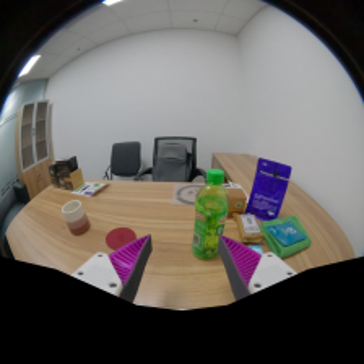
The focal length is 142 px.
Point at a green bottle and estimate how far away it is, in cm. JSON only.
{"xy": [210, 216], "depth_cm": 23.8}
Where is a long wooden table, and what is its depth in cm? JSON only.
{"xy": [163, 209], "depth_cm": 48.2}
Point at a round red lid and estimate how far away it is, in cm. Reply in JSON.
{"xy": [124, 237], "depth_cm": 33.7}
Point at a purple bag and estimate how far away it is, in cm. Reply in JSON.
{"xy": [269, 187], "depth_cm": 38.5}
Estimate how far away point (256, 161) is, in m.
1.13
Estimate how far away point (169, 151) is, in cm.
122.3
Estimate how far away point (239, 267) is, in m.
0.08
